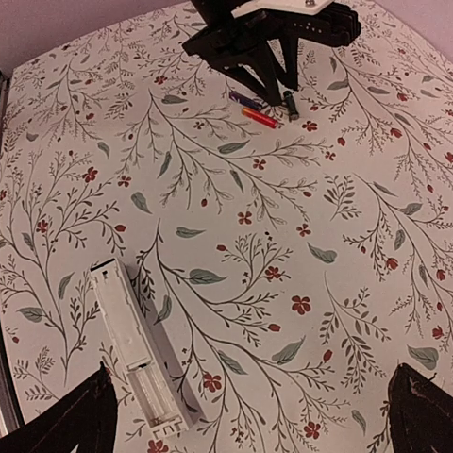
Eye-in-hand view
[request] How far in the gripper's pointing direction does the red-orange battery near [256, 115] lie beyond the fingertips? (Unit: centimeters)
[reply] 30.0 centimeters.
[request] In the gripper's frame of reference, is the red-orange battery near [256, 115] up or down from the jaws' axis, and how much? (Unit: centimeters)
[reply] 5.0 centimeters up.
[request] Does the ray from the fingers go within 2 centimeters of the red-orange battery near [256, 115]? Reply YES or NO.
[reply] NO.
